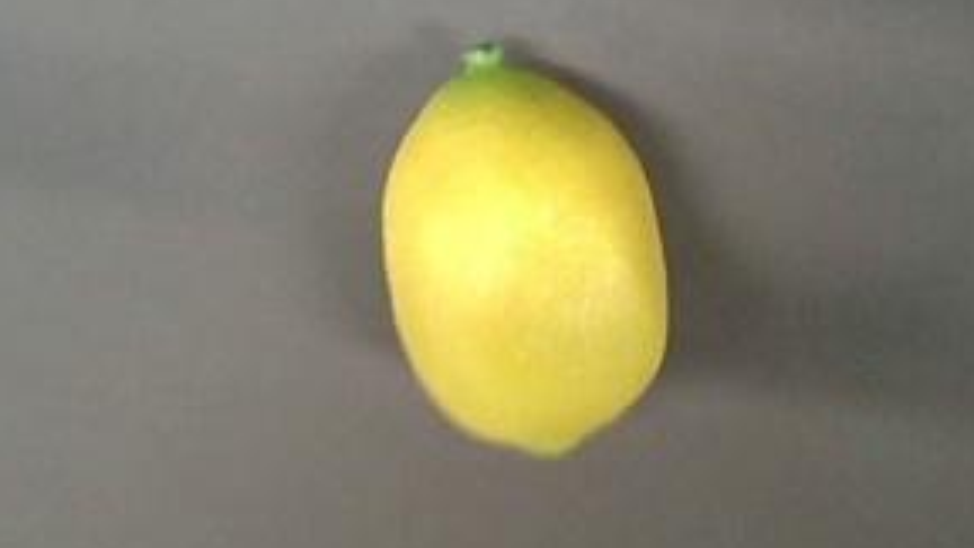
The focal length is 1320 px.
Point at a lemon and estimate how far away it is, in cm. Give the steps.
Position in the image: (522, 238)
Edges: (524, 69), (524, 451)
Apparent span = 451 − 69 = 382 px
Physical span ≈ 8.5 cm
Distance from the camera = focal length × physical span ÷ apparent span = 1320 × 8.5 ÷ 382 = 29.4 cm
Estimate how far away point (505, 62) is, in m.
0.31
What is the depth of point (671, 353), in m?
0.34
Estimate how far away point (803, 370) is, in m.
0.34
